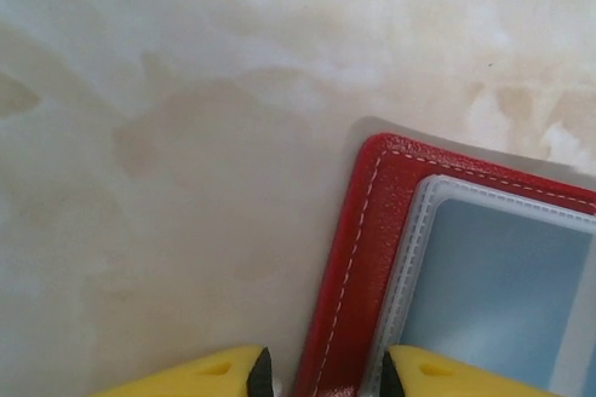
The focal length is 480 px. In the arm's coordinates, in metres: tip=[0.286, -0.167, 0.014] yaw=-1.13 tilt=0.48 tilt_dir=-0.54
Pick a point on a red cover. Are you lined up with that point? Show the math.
Red cover: pixel (393, 164)
Spot straight below the gripper: (323, 363)
Offset right in the image ≈ 0.015 m
Offset up in the image ≈ 0.039 m
Image right, in the arm's axes = (cos(yaw), sin(yaw)) = (cos(-1.13), sin(-1.13)) = (0.427, -0.904)
Image up, in the arm's axes = (-sin(yaw), cos(yaw)) = (0.904, 0.427)
Move = offset right · image right + offset up · image up = 0.015 · (0.427, -0.904) + 0.039 · (0.904, 0.427) = (0.042, 0.003) m
New position = tip + move = (0.286, -0.167) + (0.042, 0.003) = (0.328, -0.164) m
Length of the move = √(0.042² + 0.003²) = 0.042 m
Lined up (within 0.02 m)? 0.042 ≥ 0.02, so no
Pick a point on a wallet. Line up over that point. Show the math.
Wallet: pixel (567, 291)
Spot straight below the gripper: (323, 363)
Offset right in the image ≈ 0.060 m
Offset up in the image ≈ 0.008 m
Image right, in the arm's axes = (cos(yaw), sin(yaw)) = (cos(-1.13), sin(-1.13)) = (0.427, -0.904)
Image up, in the arm's axes = (-sin(yaw), cos(yaw)) = (0.904, 0.427)
Move = offset right · image right + offset up · image up = 0.060 · (0.427, -0.904) + 0.008 · (0.904, 0.427) = (0.033, -0.051) m
New position = tip + move = (0.286, -0.167) + (0.033, -0.051) = (0.319, -0.218) m
Length of the move = √(0.033² + (-0.051)²) = 0.061 m
Already lined up (within 0.02 m)? 0.061 ≥ 0.02, so no
